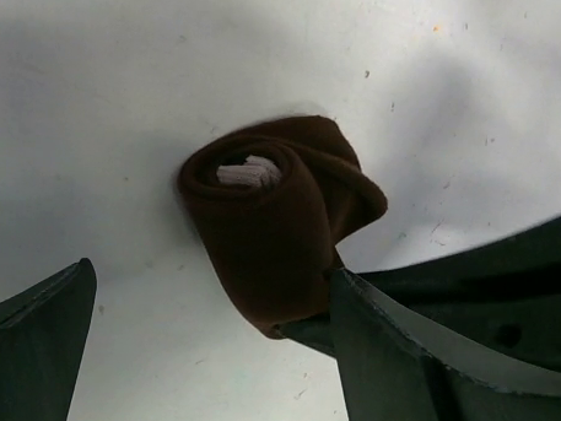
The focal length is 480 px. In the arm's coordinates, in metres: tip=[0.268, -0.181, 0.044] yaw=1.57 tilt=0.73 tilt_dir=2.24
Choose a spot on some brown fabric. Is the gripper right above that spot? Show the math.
Brown fabric: at (269, 239)
Spot straight below the gripper: (157, 230)
Error right in the picture ~ 0.025 m
Error up in the picture ~ 0.003 m
Picture right, in the arm's axes = (cos(yaw), sin(yaw)) = (cos(1.57), sin(1.57)) = (0.001, 1.000)
Picture up, in the arm's axes = (-sin(yaw), cos(yaw)) = (-1.000, 0.001)
Move = error right * picture right + error up * picture up = 0.025 * (0.001, 1.000) + 0.003 * (-1.000, 0.001) = (-0.003, 0.025) m
Target = tip + move = (0.268, -0.181) + (-0.003, 0.025) = (0.265, -0.156) m
Length of the move = sqrt((-0.003)**2 + 0.025**2) = 0.025 m
Lined up (within 0.02 m)? 0.025 >= 0.02, so no
